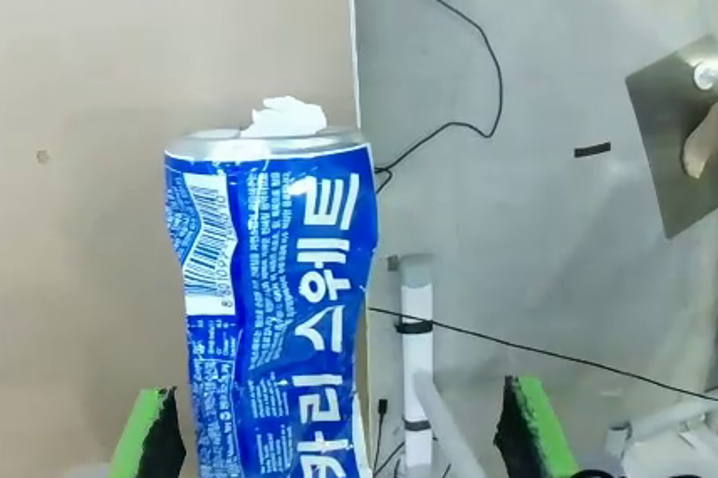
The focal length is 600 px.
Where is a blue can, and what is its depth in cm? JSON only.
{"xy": [270, 381], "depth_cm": 14.7}
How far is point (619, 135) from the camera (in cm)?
113.4
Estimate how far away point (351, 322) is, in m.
0.153
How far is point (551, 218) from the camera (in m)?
1.159
